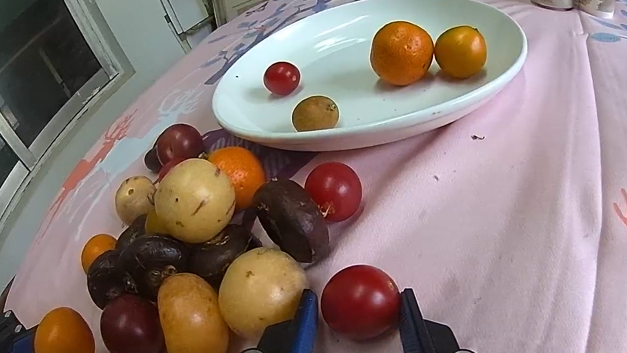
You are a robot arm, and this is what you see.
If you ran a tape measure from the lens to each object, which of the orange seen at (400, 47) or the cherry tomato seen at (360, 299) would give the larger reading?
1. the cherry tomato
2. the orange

2. the orange

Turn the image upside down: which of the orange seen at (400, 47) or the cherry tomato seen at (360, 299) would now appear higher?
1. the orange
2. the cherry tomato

2. the cherry tomato

